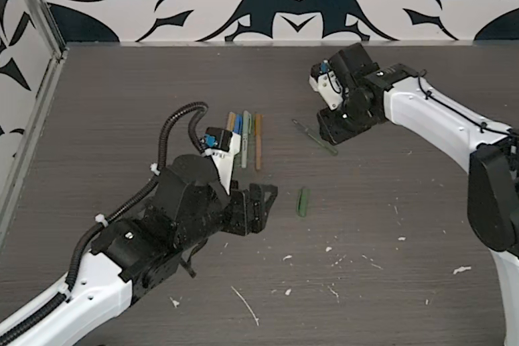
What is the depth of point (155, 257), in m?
0.555
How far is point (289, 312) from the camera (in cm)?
84.9
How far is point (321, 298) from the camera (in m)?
0.859
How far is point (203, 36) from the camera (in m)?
1.270
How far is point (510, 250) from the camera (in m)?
0.580
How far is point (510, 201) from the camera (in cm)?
56.7
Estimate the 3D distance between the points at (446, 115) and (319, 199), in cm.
39.6
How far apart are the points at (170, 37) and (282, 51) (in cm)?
28.6
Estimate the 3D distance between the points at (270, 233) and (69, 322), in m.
0.486
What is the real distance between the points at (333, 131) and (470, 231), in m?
0.329
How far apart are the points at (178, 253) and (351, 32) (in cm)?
83.3
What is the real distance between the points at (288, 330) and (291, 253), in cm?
13.1
